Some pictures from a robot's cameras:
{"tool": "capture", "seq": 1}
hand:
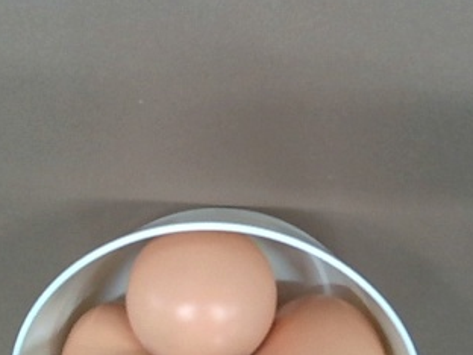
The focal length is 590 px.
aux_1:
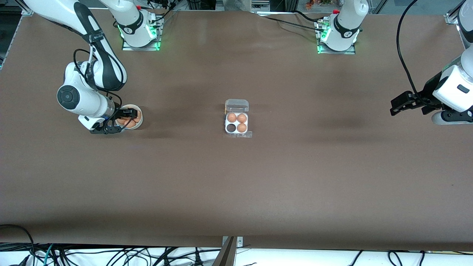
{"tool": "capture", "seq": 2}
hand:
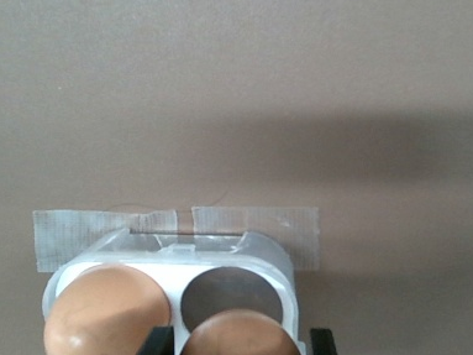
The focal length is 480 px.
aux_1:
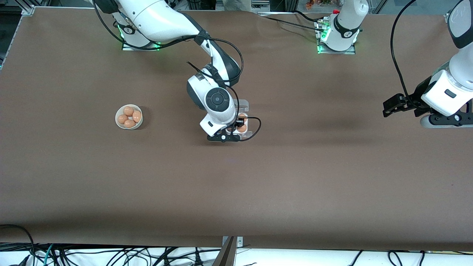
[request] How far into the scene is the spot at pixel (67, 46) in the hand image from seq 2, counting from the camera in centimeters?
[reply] Estimated at 20.7 cm.
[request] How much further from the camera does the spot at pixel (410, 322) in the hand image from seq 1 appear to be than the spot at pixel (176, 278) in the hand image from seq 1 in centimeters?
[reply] Looks like 5.6 cm.
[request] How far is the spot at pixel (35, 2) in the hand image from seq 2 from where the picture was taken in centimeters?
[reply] Close to 20.4 cm.
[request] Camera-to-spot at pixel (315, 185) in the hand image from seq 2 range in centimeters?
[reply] Somewhere near 20.8 cm.
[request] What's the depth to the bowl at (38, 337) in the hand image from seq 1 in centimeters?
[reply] Looks like 16.9 cm.
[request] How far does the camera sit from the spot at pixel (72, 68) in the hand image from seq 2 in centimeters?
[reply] Roughly 20.9 cm from the viewpoint.
